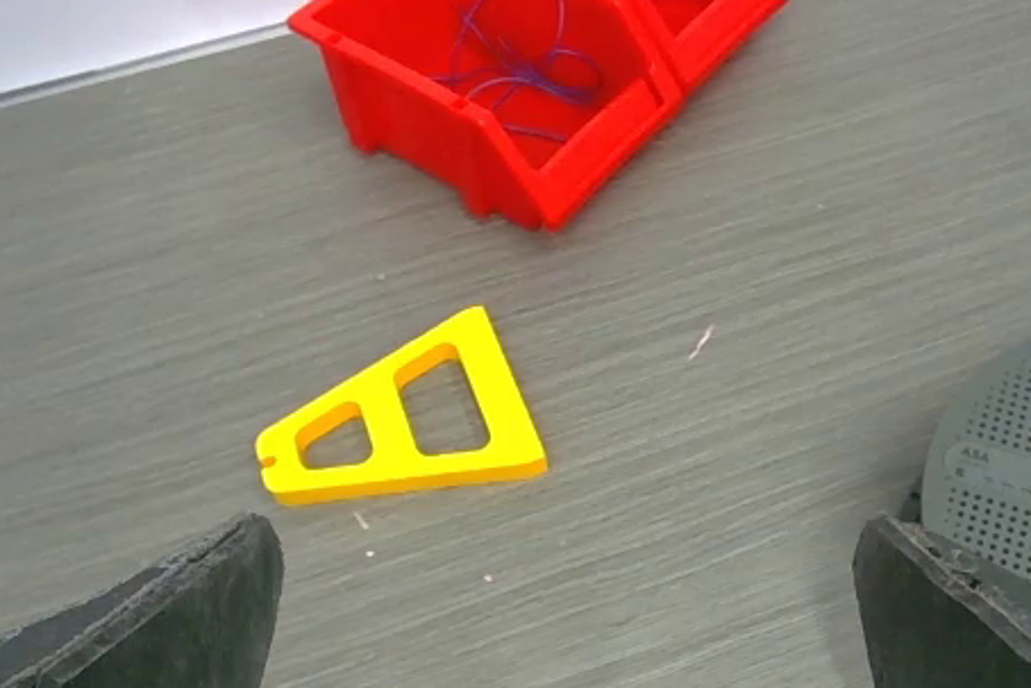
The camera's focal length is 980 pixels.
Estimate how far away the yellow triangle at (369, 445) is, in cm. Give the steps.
Physical span ≈ 12.4 cm
Opposite edges: (265, 488), (516, 386)
Span in pixels = √((516 - 265)² + (488 - 386)²) = 271 px
Distance from the camera = focal length × physical span / span in pixels = 980 × 12.4 / 271 = 44.8 cm
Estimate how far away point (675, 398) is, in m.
0.478
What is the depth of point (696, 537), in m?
0.440
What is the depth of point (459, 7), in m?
0.599
